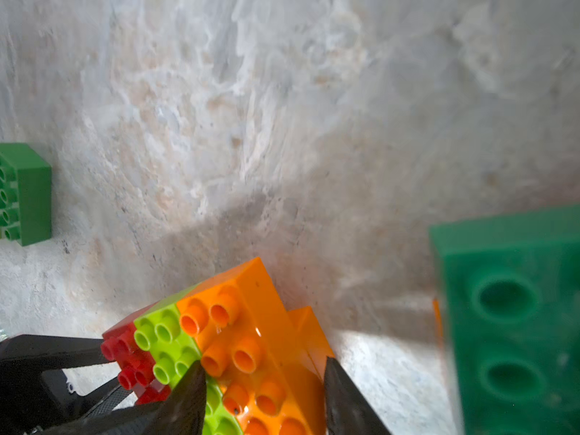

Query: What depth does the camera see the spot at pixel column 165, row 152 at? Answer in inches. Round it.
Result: around 5 inches
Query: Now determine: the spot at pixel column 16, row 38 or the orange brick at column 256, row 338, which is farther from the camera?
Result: the spot at pixel column 16, row 38
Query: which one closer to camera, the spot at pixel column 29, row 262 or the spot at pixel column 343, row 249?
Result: the spot at pixel column 343, row 249
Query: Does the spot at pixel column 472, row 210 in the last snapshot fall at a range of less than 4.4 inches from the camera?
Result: yes
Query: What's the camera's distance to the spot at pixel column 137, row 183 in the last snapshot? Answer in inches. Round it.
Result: around 5 inches
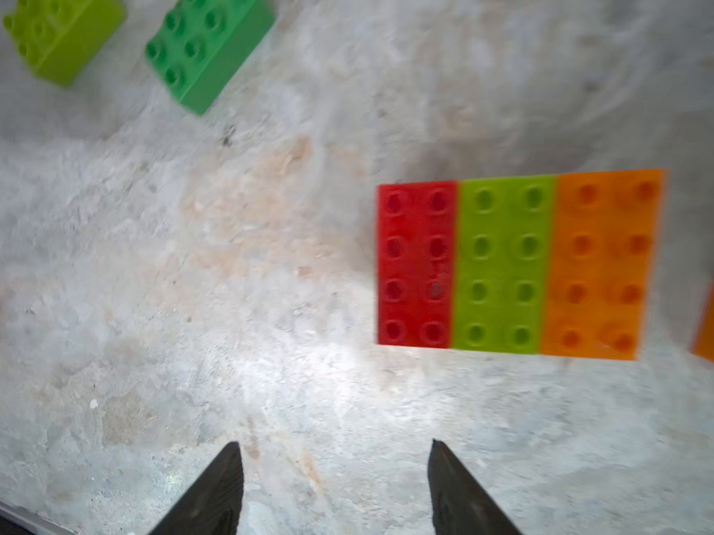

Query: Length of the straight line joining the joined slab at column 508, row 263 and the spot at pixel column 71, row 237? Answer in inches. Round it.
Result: around 11 inches
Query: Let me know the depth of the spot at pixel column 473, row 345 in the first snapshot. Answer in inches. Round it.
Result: around 2 inches
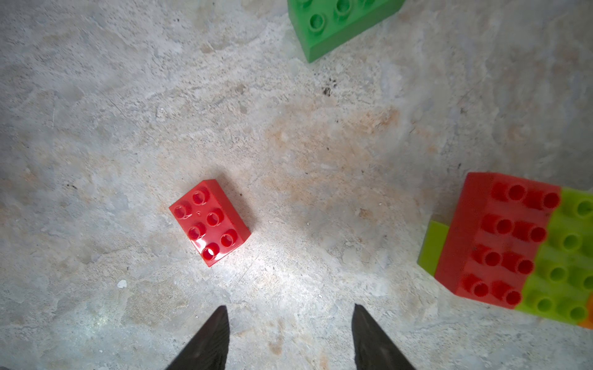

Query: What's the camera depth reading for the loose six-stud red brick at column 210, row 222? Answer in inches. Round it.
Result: around 5 inches
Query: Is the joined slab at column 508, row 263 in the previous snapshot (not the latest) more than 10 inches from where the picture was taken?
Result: no
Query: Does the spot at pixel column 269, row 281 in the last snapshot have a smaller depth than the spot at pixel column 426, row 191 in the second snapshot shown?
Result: no
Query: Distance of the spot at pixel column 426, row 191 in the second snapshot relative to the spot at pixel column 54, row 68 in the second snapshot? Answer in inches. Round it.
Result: around 9 inches
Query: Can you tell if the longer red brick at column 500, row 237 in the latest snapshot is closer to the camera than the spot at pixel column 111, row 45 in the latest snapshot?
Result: yes
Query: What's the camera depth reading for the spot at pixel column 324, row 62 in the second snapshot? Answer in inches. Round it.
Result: around 7 inches
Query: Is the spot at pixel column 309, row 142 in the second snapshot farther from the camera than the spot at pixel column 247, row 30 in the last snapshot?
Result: yes
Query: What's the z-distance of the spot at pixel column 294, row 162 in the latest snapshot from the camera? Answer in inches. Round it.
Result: around 6 inches
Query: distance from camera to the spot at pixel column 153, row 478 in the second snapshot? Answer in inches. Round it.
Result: around 8 inches
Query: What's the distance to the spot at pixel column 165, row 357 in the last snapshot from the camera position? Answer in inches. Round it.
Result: around 7 inches
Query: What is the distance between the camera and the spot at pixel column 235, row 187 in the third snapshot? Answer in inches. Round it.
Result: around 6 inches
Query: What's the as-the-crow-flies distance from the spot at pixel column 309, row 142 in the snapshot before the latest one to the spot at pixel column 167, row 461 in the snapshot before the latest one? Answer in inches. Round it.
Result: around 9 inches
